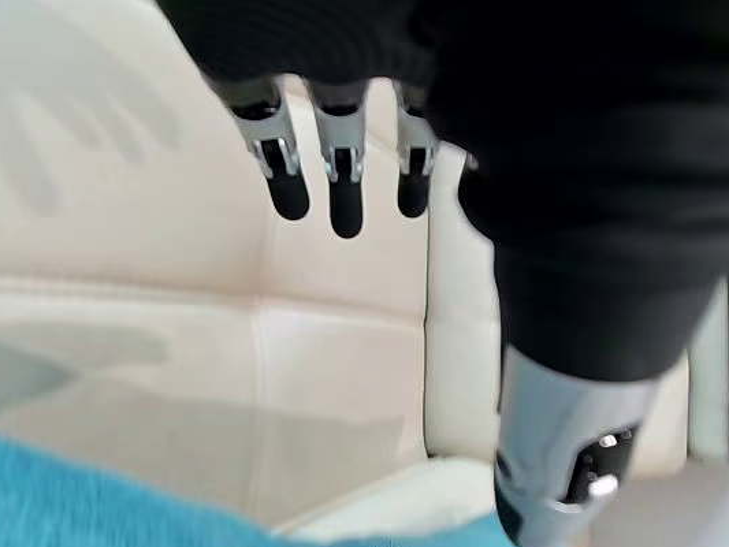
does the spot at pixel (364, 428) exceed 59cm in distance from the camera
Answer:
No
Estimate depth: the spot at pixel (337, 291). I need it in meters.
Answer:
Roughly 0.393m from the viewpoint.
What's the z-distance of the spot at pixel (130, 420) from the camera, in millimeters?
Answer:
Maybe 234mm.
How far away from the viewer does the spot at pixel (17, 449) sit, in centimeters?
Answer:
It's 11.7cm away.
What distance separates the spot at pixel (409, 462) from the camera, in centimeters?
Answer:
48.8cm, roughly.
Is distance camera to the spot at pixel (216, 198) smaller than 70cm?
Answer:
Yes
